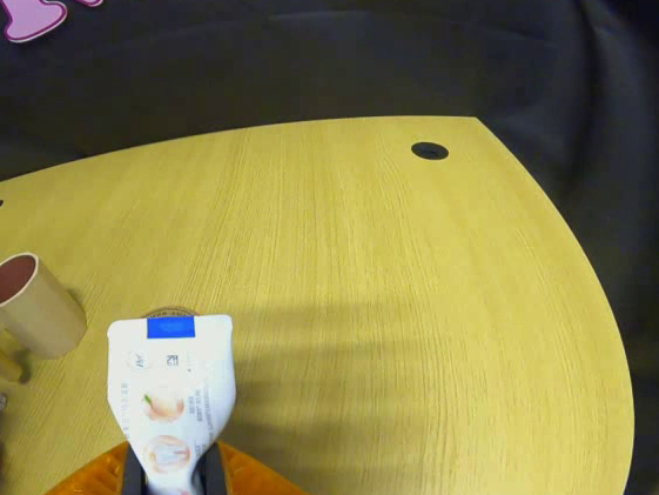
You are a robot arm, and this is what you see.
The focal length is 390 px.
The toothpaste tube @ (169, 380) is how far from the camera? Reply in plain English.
The toothpaste tube @ (169, 380) sits about 10.9 cm away.

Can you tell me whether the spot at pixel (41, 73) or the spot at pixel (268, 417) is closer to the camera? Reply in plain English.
Looks like the spot at pixel (268, 417).

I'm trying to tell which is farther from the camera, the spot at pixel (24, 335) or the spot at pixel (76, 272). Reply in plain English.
It's the spot at pixel (76, 272).

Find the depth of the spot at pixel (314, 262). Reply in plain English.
Around 37.1 cm.

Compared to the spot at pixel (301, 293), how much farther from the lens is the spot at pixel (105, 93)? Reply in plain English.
Roughly 17.1 cm.

